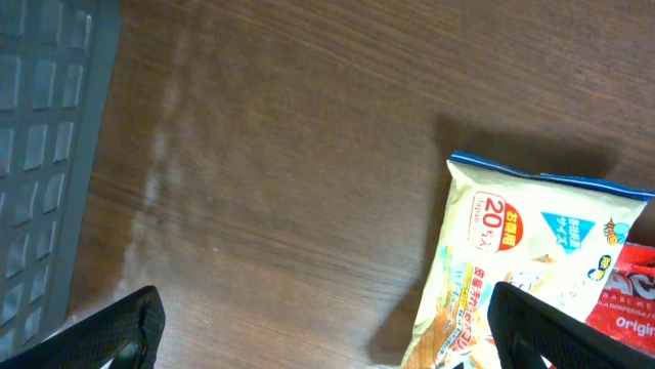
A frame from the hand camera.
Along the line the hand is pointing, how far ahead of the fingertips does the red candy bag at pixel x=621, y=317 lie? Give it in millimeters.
The red candy bag at pixel x=621, y=317 is 103 millimeters ahead.
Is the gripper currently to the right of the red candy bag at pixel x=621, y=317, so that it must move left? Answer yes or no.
no
